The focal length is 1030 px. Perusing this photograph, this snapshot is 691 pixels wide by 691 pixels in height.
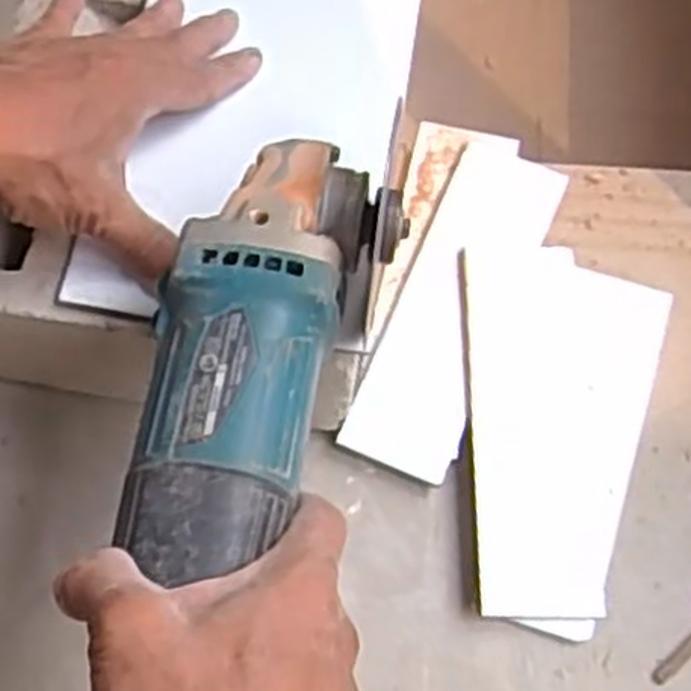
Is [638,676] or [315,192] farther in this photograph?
[638,676]

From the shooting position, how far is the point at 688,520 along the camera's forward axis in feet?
1.72

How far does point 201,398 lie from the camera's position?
1.166 ft

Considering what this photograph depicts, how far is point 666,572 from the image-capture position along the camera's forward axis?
511mm

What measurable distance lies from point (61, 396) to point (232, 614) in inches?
10.47

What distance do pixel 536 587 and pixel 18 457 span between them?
0.27m

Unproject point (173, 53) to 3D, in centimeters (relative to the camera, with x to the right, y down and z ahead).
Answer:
(-7.9, -13.3, 47.4)

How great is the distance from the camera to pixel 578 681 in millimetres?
490

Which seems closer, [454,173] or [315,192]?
[315,192]

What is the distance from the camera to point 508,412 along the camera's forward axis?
538mm

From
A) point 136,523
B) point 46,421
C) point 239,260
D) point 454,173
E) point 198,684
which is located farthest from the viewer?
point 454,173

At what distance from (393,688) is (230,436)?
0.666 ft

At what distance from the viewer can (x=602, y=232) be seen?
59.3 cm

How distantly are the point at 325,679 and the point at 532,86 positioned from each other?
62.5 centimetres

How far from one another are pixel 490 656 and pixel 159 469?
0.23m

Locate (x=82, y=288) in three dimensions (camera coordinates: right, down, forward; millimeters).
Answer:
(-118, -26, 455)

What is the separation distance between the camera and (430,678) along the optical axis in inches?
19.26

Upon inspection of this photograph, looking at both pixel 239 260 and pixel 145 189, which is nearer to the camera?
pixel 239 260

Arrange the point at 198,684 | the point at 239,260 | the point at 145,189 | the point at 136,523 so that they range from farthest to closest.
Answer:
the point at 145,189, the point at 239,260, the point at 136,523, the point at 198,684

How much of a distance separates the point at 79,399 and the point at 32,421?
1.07 inches

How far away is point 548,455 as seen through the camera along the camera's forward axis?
0.53 m

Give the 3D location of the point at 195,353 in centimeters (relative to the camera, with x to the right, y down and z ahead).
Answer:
(-5.3, 0.3, 36.3)

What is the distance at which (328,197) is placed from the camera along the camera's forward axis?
39.9 centimetres
